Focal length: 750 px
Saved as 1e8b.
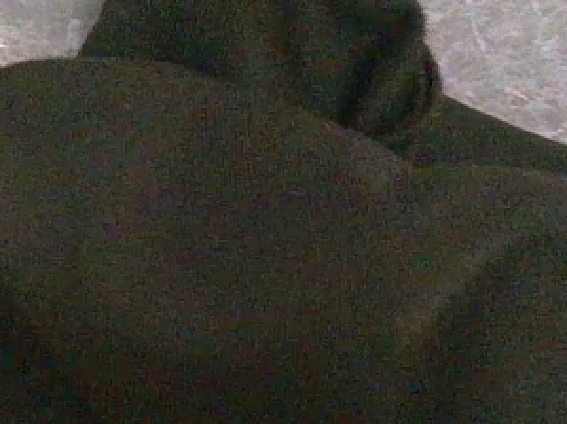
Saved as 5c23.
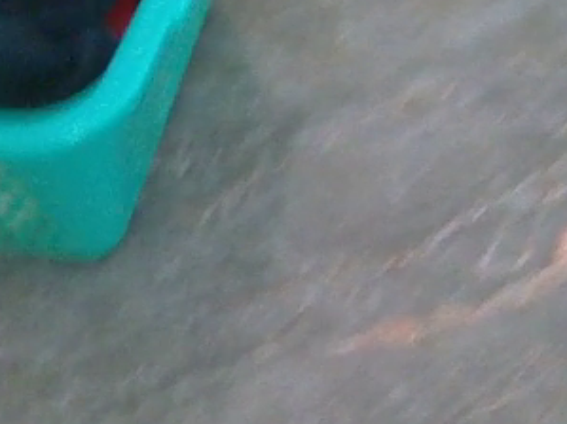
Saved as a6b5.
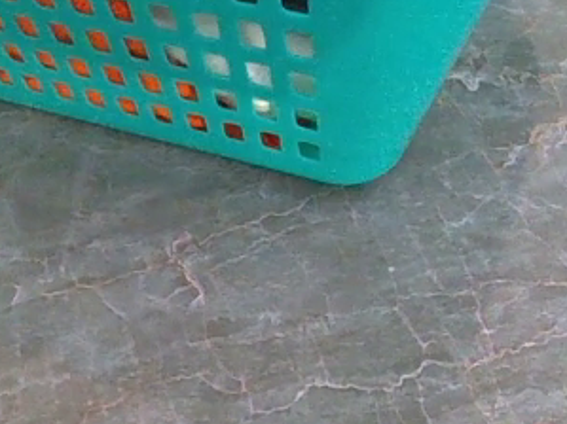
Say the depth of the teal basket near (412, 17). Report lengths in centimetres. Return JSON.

{"result_cm": 14.5}

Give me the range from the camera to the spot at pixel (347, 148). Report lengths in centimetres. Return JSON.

{"result_cm": 18.9}

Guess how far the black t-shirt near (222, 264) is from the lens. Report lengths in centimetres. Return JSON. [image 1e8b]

{"result_cm": 9.0}

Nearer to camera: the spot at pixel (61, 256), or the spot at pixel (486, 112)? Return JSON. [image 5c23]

{"result": "spot at pixel (61, 256)"}

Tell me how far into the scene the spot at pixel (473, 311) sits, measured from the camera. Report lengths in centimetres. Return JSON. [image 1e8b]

{"result_cm": 10.3}

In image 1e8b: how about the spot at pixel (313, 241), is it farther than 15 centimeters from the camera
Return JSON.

{"result": false}

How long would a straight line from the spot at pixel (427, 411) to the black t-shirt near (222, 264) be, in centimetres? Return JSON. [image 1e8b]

{"result_cm": 3.5}

